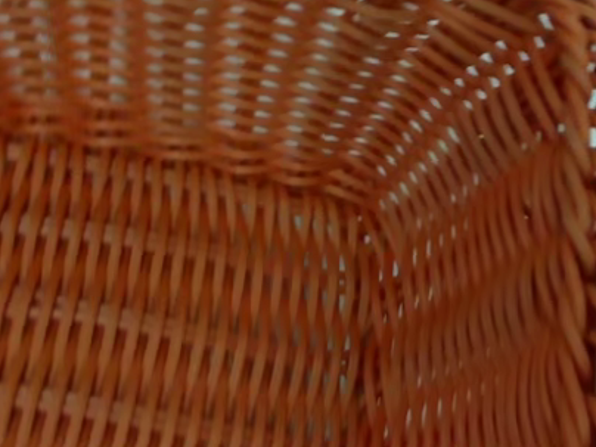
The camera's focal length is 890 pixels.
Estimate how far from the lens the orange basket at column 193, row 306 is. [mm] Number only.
286
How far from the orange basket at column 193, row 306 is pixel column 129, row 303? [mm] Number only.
20
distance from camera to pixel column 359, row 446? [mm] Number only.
281
